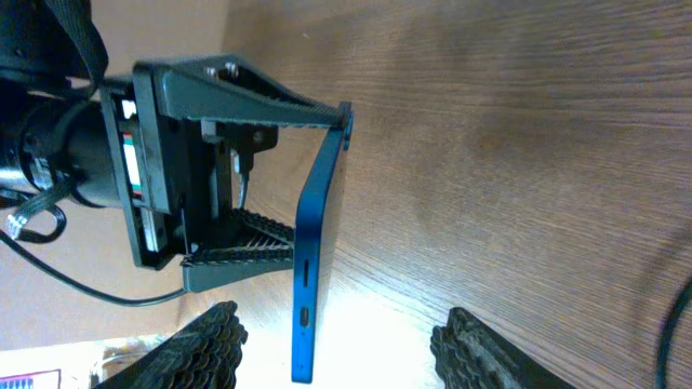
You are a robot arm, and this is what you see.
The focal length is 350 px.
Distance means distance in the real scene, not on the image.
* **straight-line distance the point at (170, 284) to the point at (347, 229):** 621 mm.
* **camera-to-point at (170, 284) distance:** 800 mm.
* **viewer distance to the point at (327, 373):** 360 mm.
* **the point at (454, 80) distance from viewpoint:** 273 mm.
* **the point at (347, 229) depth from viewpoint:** 358 mm.
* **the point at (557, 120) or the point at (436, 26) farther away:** The point at (436, 26).
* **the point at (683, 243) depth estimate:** 162 mm.
